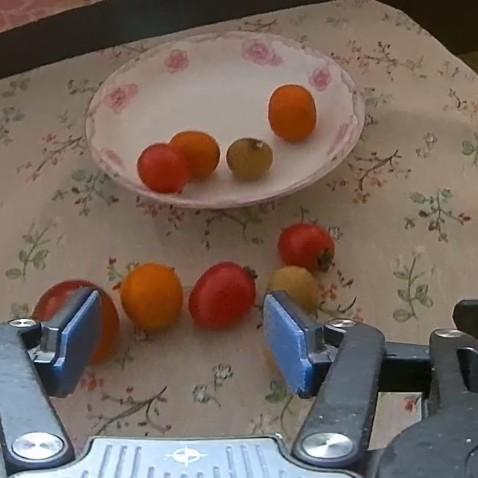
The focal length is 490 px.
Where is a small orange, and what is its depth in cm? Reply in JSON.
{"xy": [290, 106], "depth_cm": 30.2}
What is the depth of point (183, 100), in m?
0.365
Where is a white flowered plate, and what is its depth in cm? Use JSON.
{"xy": [210, 82], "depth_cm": 37.4}
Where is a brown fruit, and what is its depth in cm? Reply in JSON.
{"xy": [250, 156], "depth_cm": 28.9}
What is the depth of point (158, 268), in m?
0.239
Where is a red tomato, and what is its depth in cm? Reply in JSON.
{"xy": [225, 293], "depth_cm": 23.2}
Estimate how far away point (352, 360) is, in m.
0.088
